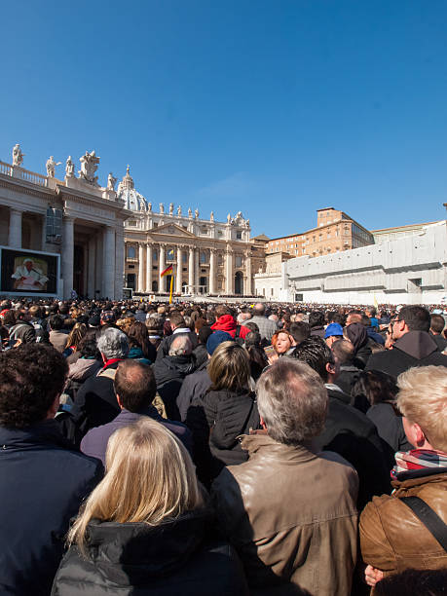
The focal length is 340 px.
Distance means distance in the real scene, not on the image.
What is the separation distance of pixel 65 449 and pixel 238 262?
7730 centimetres

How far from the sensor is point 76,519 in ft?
4.20

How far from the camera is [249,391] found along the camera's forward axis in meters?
2.59

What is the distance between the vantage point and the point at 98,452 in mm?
2064

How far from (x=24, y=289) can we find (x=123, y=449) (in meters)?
22.8

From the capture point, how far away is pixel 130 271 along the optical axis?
6794cm

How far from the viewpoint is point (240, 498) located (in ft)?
4.55

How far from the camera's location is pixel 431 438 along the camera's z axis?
4.83 ft

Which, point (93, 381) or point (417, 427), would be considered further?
point (93, 381)

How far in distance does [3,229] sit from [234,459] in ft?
85.3

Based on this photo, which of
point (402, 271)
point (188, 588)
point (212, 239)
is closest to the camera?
point (188, 588)

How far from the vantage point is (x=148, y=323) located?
632 cm

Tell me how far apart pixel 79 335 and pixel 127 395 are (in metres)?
2.87

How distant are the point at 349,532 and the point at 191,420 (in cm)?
157

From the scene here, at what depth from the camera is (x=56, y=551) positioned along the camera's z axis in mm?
1439

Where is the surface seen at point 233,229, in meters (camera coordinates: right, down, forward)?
(2.24, -15.81, 79.19)

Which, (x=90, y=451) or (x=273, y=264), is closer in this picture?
(x=90, y=451)

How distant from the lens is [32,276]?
21062mm

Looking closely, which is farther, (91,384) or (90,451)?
(91,384)

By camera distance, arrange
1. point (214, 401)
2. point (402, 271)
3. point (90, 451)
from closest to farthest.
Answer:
point (90, 451) < point (214, 401) < point (402, 271)

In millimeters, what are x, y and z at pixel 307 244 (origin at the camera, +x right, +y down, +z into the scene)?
(18521, -11737, 76062)

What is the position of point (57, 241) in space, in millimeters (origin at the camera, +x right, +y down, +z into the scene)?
(-11243, -3869, 23359)

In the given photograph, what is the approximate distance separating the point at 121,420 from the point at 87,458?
23.2 inches
